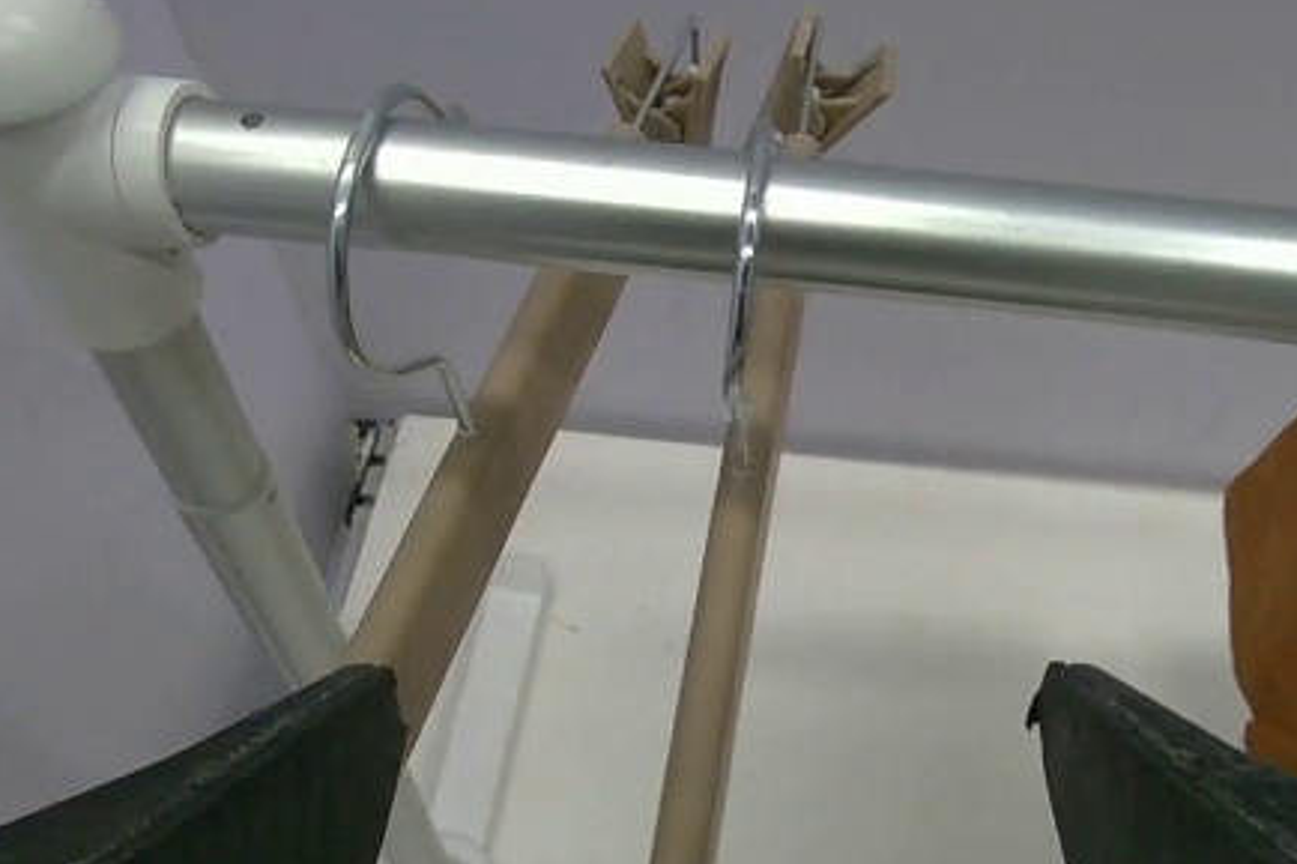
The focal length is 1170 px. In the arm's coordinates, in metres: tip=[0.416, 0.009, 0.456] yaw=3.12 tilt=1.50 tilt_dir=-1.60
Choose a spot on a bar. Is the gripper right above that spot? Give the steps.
Bar: at (512, 195)
Where the gripper would land: (714, 852)
Error right in the image ≈ -0.032 m
Error up in the image ≈ 0.069 m
Image right, in the arm's axes = (cos(yaw), sin(yaw)) = (cos(3.12), sin(3.12)) = (-1.000, 0.022)
Image up, in the arm's axes = (-sin(yaw), cos(yaw)) = (-0.022, -1.000)
Move = error right · image right + error up · image up = -0.032 · (-1.000, 0.022) + 0.069 · (-0.022, -1.000) = (0.030, -0.070) m
New position = tip + move = (0.416, 0.009) + (0.030, -0.070) = (0.446, -0.061) m
Distance to move = √(0.030² + (-0.070)²) = 0.076 m
Lined up (within 0.02 m)? 0.076 ≥ 0.02, so no
